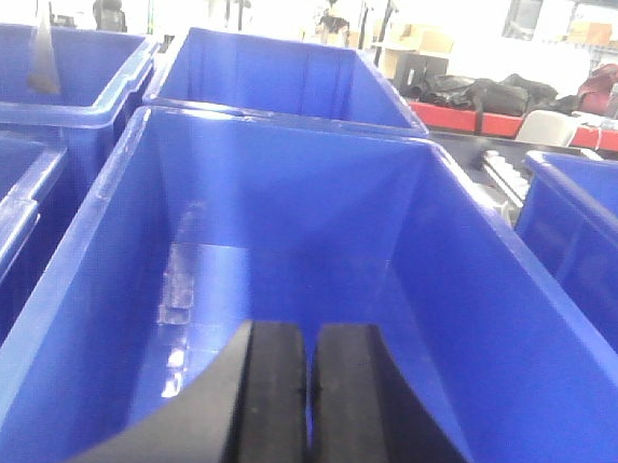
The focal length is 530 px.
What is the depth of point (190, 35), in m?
0.962
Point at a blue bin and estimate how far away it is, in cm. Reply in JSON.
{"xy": [261, 220], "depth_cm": 65.4}
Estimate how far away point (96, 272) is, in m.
0.372
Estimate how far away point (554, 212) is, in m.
0.592
